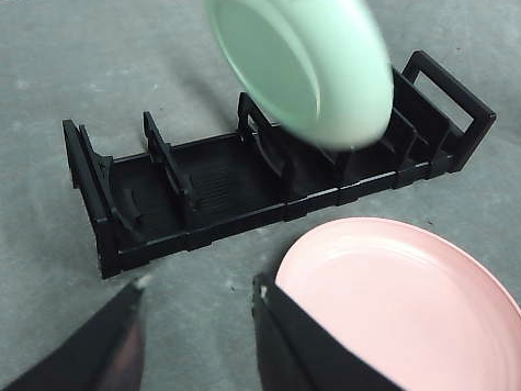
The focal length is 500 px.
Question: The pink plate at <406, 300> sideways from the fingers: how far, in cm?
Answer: Right by 17.3 cm.

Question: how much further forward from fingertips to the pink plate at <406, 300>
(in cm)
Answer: 25.5 cm.

